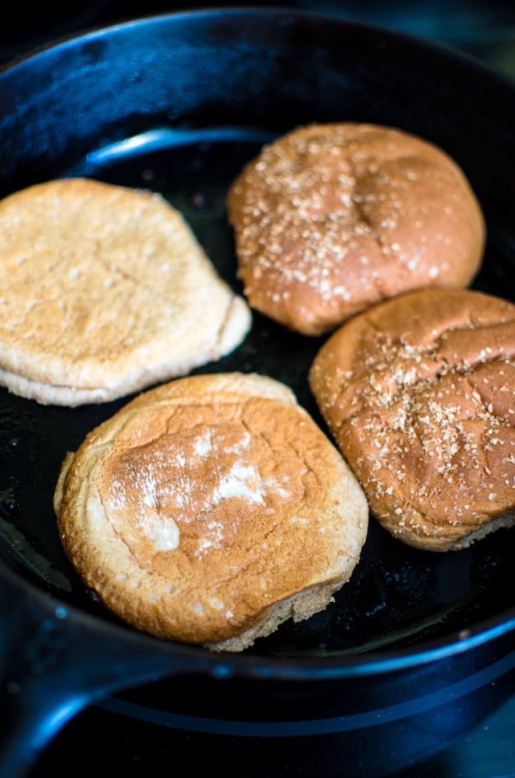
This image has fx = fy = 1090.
[request] Looking at this photo, what's the depth of the golden brown bun at pixel (210, 511)?
[reply] 13.9 inches
[request] Width across the golden brown bun at pixel (210, 511), please.
[reply] 4.0 inches
